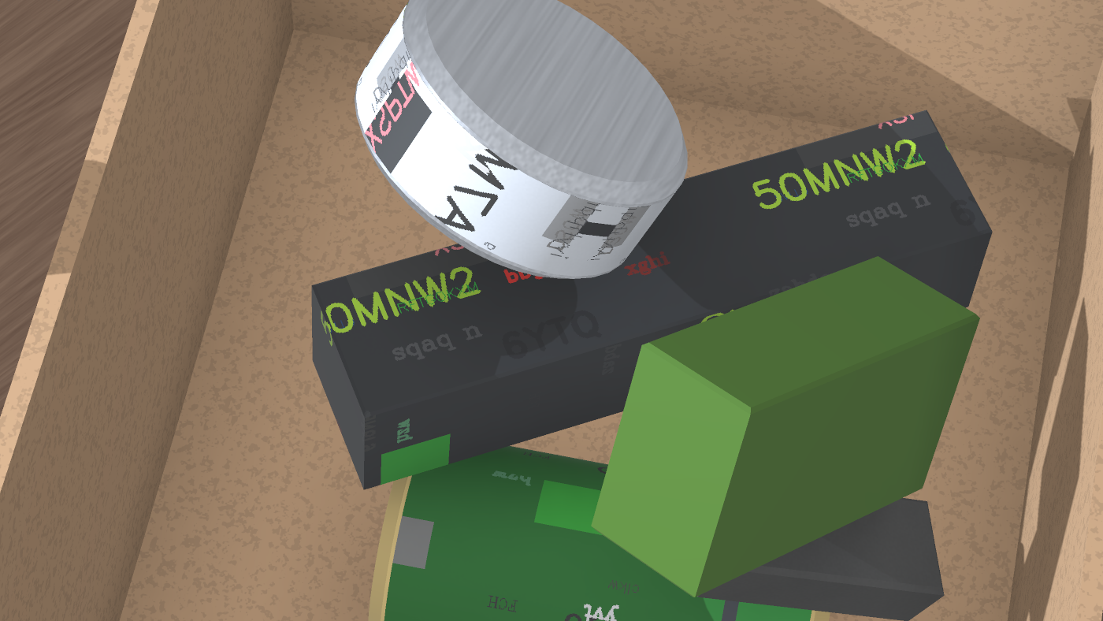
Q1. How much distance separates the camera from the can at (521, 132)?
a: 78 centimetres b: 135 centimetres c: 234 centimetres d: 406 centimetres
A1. a

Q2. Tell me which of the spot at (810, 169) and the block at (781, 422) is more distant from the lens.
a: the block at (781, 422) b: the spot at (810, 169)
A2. b

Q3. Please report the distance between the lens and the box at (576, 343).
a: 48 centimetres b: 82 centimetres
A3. b

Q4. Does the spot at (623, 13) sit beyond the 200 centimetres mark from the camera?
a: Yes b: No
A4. b

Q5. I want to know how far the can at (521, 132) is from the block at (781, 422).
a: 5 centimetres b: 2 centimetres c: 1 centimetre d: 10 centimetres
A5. d

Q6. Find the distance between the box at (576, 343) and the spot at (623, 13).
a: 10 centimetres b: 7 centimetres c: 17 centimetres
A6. c

